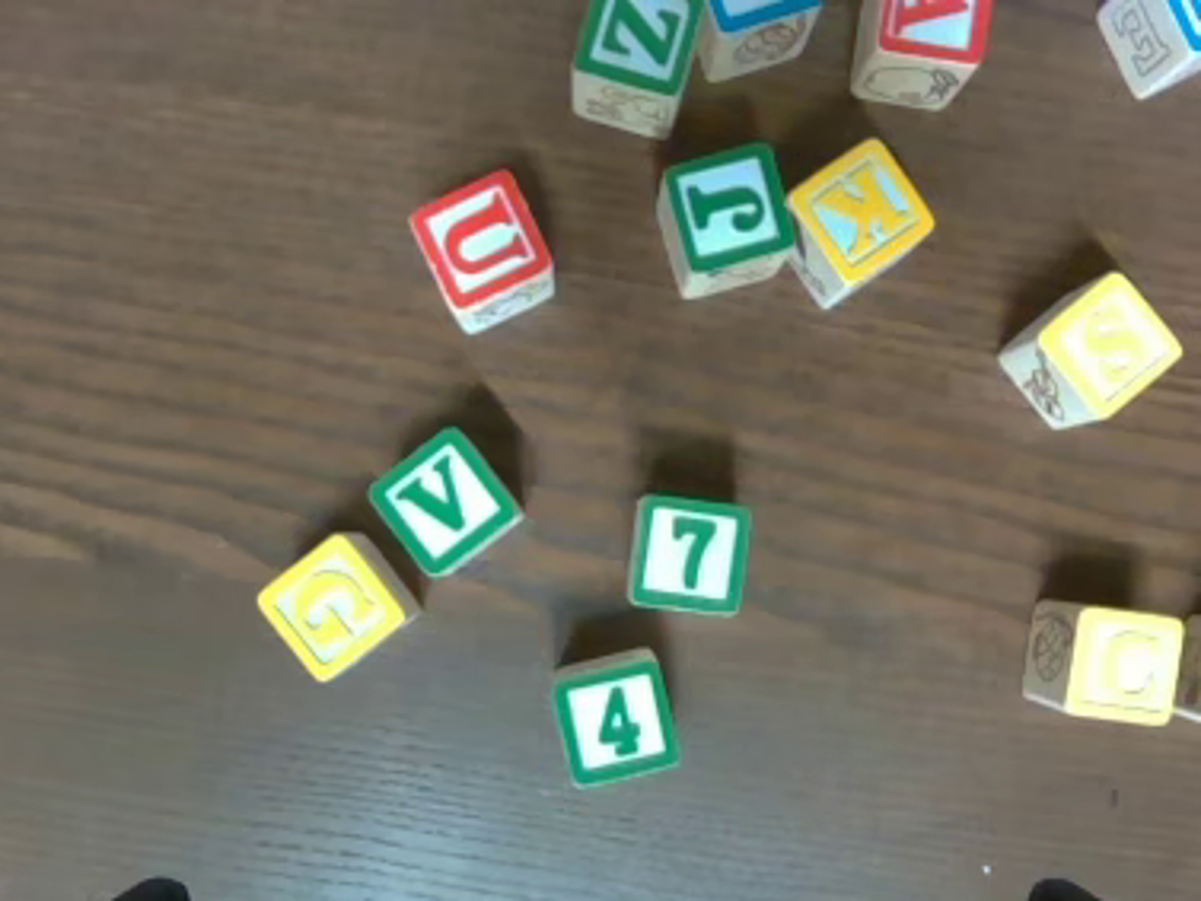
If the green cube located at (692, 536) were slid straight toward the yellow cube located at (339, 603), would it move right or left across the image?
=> Left
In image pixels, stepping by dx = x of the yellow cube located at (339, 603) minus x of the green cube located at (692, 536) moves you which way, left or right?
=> Left
